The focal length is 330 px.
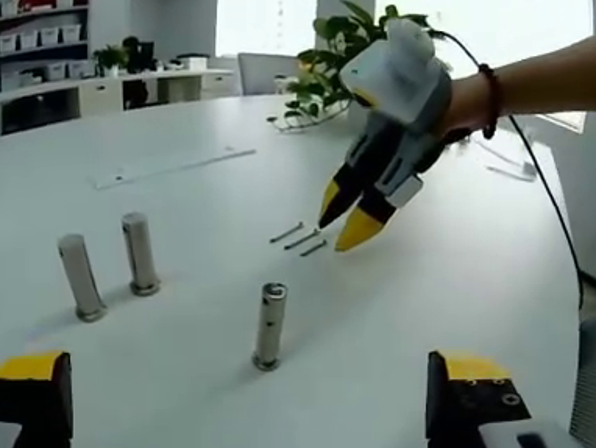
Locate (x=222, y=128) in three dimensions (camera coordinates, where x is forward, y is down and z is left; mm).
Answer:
(740, -225, 174)

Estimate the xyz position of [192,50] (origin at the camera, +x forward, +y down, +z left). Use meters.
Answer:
(4.332, -2.642, 1.515)

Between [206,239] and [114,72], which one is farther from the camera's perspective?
[114,72]

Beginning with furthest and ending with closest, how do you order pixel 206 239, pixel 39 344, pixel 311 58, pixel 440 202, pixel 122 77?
pixel 122 77, pixel 311 58, pixel 440 202, pixel 206 239, pixel 39 344

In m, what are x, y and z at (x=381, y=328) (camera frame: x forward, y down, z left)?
(0.242, 0.080, -0.066)

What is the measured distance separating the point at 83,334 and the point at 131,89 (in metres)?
3.860

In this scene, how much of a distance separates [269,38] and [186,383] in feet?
12.587

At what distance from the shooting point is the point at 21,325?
17.5 centimetres

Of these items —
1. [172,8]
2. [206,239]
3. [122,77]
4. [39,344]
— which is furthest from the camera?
[172,8]

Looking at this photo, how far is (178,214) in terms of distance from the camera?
36.0cm

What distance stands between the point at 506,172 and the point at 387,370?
74.7 centimetres

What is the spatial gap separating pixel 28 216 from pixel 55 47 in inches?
203.89

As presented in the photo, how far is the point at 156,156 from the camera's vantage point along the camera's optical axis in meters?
0.528

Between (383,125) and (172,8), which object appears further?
(172,8)

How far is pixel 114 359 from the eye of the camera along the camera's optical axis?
0.585 ft

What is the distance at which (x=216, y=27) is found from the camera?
3.852 metres

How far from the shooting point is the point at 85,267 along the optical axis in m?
0.187

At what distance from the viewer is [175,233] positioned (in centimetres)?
32.3

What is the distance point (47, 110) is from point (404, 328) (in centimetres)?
429.2

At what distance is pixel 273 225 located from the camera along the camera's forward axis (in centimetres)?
36.2

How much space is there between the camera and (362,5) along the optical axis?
2.335m

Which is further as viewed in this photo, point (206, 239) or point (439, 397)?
point (206, 239)

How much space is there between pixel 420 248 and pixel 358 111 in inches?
22.86
